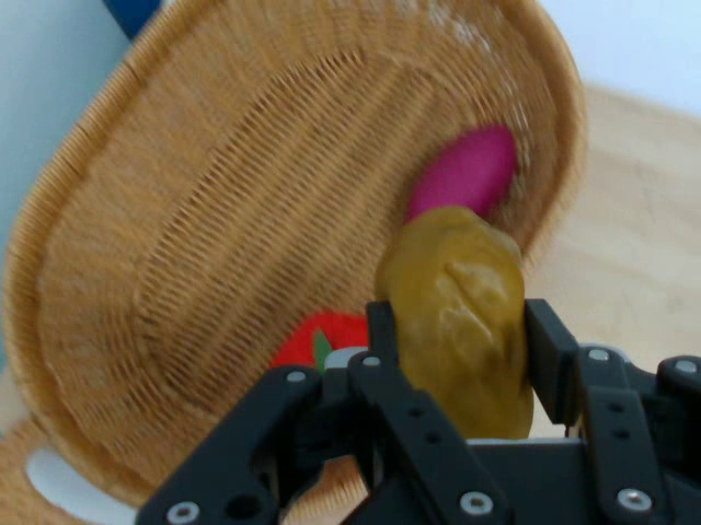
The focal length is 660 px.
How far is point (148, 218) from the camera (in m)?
0.436
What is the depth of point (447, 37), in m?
0.448
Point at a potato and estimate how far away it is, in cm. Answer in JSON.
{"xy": [461, 317], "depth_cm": 17.7}
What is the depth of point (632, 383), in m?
0.145
